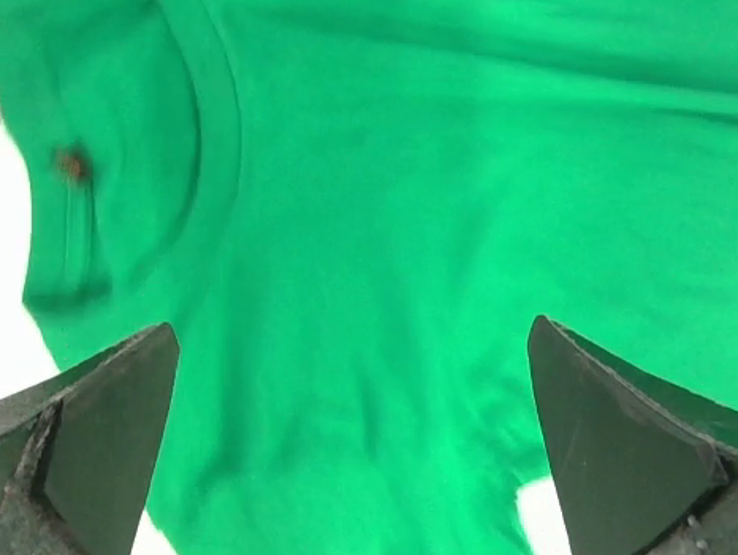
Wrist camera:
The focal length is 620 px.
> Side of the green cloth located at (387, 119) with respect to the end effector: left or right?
right
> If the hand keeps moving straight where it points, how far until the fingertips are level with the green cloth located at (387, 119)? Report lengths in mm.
165
